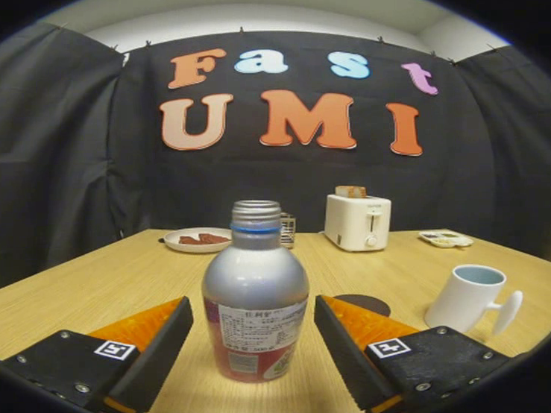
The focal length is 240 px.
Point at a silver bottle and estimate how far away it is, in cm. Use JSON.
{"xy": [256, 288], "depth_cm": 12.9}
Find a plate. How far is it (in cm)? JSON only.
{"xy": [197, 250], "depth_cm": 52.5}
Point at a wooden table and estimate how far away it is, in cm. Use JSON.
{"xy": [121, 282], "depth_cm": 36.1}
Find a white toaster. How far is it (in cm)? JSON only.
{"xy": [357, 221], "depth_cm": 48.2}
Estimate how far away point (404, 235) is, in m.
0.634
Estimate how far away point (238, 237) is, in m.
0.142
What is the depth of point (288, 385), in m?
0.148
